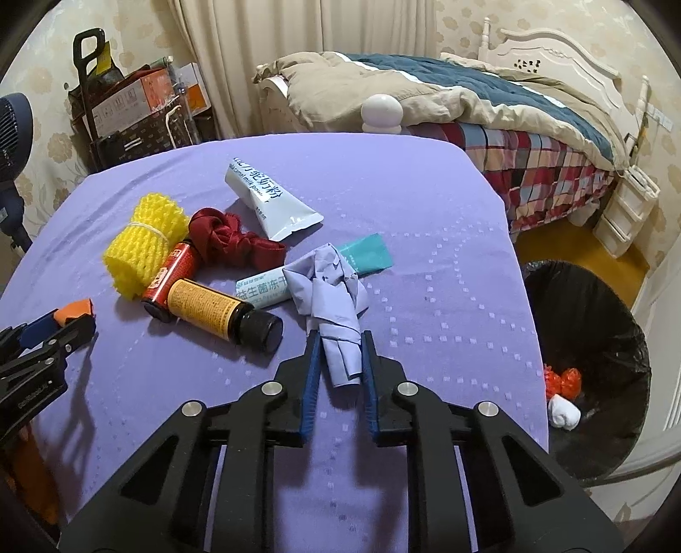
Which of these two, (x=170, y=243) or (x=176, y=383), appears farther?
(x=170, y=243)

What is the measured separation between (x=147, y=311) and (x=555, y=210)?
1.175 m

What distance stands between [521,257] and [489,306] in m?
1.133

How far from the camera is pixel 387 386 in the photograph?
0.080m

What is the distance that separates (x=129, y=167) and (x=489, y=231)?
55.9 cm

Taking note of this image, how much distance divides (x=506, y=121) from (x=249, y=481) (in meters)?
0.660

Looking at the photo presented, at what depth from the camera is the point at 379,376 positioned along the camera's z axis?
8.5 cm

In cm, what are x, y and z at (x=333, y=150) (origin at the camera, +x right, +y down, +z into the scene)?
(-0.9, -13.9, 27.2)

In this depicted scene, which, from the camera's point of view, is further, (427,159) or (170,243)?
(427,159)

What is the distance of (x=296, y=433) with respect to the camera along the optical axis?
0.202 feet

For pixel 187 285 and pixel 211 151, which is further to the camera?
pixel 211 151

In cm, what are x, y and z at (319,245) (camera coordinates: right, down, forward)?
(-1.4, -2.0, 17.5)

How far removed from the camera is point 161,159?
1.059 feet

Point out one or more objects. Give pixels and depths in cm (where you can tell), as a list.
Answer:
- trolley (113, 153)
- bed (467, 102): 35.5 cm
- white tube (268, 195): 17.9 cm
- black-lined bin (596, 361)
- red can (170, 272): 13.9 cm
- orange label (217, 312): 11.9 cm

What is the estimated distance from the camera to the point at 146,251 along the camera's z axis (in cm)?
13.8

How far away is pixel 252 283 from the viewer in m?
0.142

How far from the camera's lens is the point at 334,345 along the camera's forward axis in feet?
0.363

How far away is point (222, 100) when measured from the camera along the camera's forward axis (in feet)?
4.595
